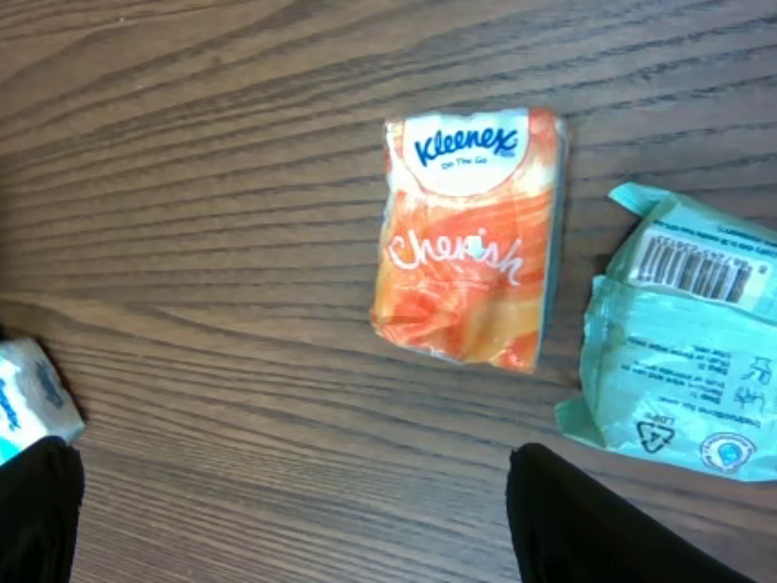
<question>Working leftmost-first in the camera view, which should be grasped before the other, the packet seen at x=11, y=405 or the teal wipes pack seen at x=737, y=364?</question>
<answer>The packet</answer>
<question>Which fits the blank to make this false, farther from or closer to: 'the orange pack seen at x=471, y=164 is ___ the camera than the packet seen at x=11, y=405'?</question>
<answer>Farther from</answer>
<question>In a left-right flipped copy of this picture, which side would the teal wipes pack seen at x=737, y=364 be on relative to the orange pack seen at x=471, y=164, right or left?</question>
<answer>Left</answer>
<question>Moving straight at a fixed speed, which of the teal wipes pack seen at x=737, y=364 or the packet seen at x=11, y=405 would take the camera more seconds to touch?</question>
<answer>The packet</answer>
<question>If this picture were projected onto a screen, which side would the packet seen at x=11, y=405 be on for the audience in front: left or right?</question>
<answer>Left</answer>
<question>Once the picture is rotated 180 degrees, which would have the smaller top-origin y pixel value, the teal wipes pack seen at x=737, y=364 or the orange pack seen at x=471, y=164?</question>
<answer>The teal wipes pack</answer>
